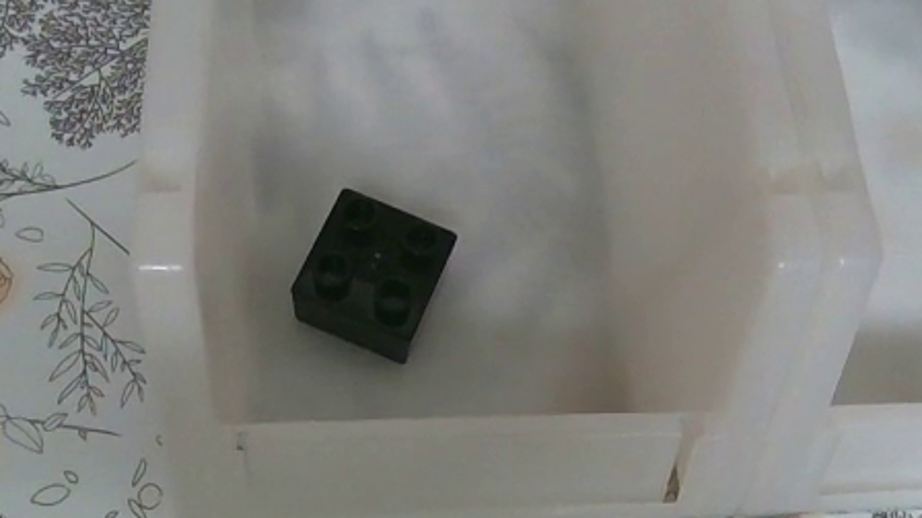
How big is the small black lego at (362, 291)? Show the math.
Physical span ~ 3.5 cm
Edges: (343, 337), (397, 210)
Apparent span = sqrt((397 - 343)**2 + (337 - 210)**2) = 138 px
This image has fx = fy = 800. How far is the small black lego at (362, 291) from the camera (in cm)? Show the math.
Distance = focal length * physical span / apparent span = 800 * 3.5 / 138 = 20.3 cm
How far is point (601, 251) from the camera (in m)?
0.225
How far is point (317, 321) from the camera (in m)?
0.201
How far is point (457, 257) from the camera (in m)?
0.220
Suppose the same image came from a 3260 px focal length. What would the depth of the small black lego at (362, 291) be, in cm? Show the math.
Distance = focal length * physical span / apparent span = 3260 * 3.5 / 138 = 82.7 cm
